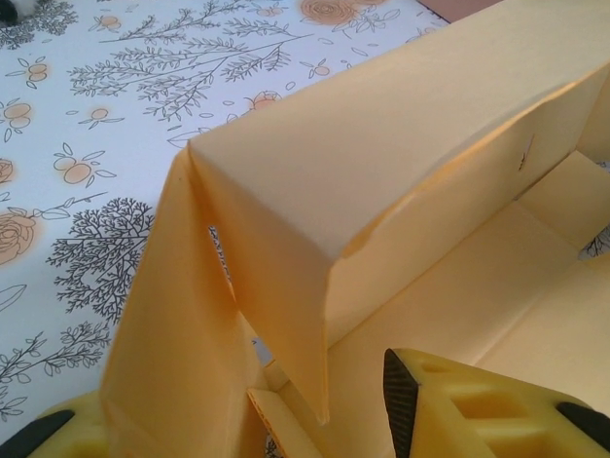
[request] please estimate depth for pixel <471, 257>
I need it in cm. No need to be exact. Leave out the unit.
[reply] 17
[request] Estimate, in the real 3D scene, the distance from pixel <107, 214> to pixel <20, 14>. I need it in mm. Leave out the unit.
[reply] 175
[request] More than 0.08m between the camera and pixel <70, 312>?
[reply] Yep.
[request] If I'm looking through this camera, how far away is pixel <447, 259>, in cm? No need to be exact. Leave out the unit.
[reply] 17
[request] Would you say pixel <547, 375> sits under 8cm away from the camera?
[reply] Nope.
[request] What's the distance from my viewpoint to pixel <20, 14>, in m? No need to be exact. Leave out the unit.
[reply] 0.24
